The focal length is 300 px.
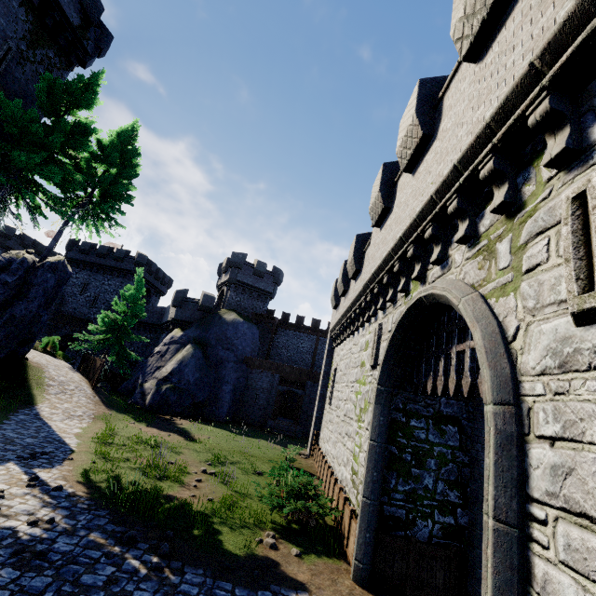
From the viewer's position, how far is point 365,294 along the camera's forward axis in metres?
11.7

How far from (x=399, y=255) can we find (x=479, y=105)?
3.81 meters

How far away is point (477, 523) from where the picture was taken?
22.7 feet

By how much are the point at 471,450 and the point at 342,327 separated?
9.47 meters

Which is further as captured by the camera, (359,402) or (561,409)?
(359,402)

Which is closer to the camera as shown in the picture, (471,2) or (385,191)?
(471,2)

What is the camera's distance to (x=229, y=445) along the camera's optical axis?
17.3 metres

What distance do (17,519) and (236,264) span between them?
28.7 meters

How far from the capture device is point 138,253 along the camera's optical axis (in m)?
42.1

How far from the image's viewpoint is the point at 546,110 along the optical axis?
3.57m

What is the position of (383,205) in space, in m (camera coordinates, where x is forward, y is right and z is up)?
(10.05, 2.88, 3.13)

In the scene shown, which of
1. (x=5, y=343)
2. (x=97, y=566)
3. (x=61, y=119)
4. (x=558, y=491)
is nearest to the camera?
(x=558, y=491)

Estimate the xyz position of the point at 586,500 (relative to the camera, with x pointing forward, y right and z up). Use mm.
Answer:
(2545, 2461, -1730)

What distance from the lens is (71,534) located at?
259 inches

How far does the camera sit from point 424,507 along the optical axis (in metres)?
7.67

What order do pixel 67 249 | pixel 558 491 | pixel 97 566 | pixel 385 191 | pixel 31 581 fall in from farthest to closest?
1. pixel 67 249
2. pixel 385 191
3. pixel 97 566
4. pixel 31 581
5. pixel 558 491

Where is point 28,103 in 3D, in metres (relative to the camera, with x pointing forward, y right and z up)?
(20.20, -18.28, 13.16)

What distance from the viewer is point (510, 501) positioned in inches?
125

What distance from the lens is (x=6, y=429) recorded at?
1228 cm

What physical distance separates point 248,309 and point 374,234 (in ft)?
81.0

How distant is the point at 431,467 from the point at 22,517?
992cm

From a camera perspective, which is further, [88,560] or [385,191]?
[385,191]

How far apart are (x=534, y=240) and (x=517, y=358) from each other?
1520 millimetres
